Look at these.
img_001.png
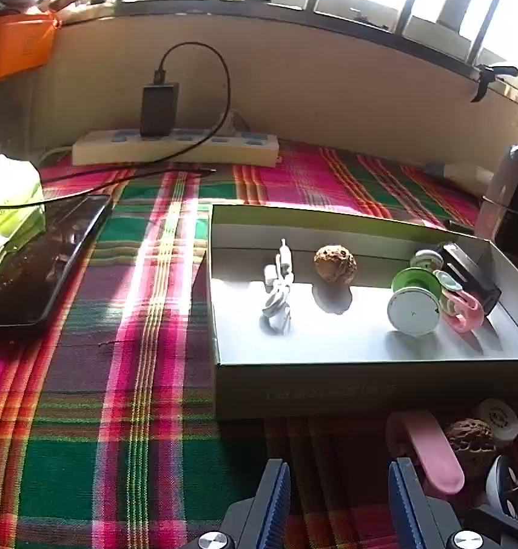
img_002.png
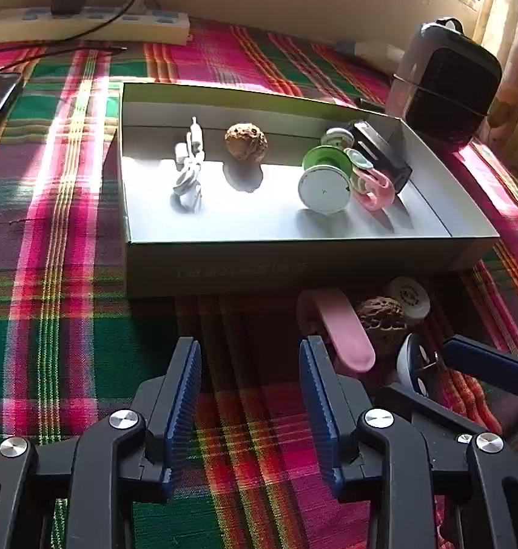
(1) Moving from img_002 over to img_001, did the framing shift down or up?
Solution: up
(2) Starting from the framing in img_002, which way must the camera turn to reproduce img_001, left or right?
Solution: left
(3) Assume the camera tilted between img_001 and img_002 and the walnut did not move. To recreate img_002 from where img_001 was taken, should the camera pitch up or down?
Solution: down
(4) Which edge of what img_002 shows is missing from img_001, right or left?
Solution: right
